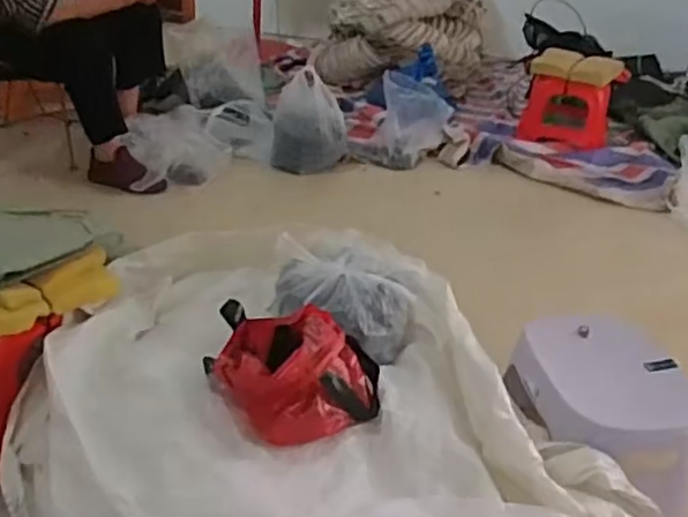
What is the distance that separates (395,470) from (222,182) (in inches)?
56.44

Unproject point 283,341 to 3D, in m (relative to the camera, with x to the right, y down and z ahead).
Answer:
(-0.097, 0.132, 1.124)

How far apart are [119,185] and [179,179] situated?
0.18 meters

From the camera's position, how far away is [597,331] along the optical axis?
111.0 centimetres

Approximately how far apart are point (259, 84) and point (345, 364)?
1938 millimetres

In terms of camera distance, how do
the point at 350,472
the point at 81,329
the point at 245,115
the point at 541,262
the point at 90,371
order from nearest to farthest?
1. the point at 350,472
2. the point at 90,371
3. the point at 81,329
4. the point at 541,262
5. the point at 245,115

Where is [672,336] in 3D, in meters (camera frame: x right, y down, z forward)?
(0.791, 0.188, 1.686)

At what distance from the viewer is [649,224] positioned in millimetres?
2108

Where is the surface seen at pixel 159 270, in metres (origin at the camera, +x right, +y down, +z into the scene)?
(-0.376, 0.025, 1.429)

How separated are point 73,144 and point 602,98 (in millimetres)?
1812

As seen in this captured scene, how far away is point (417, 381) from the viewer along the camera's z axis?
1.06 meters

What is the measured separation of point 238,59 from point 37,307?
1864 millimetres

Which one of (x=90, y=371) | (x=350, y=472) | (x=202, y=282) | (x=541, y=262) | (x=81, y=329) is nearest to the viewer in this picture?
(x=350, y=472)

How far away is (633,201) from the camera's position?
7.192ft

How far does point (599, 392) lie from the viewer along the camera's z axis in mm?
1014

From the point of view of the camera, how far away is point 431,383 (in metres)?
1.05

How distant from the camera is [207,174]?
216.7cm

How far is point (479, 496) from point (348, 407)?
212 millimetres

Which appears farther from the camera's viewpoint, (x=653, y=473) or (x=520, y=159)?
(x=520, y=159)

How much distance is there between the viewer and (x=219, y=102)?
256.3 centimetres

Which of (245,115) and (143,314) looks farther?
(245,115)

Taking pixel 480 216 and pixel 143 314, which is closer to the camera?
pixel 143 314

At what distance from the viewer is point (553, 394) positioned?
3.324ft
